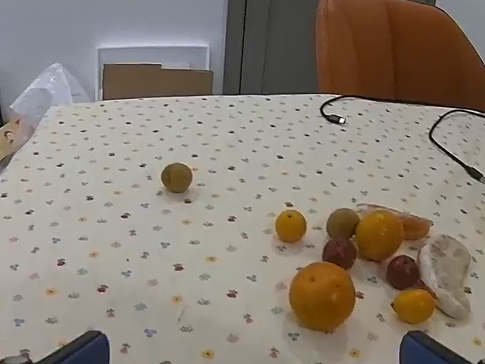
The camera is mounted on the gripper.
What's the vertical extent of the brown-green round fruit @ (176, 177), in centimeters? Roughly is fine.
2 cm.
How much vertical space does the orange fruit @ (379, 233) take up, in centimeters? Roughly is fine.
3 cm.
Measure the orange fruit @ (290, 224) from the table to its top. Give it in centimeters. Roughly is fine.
2 cm.
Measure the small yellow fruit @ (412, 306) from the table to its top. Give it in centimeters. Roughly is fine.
2 cm.
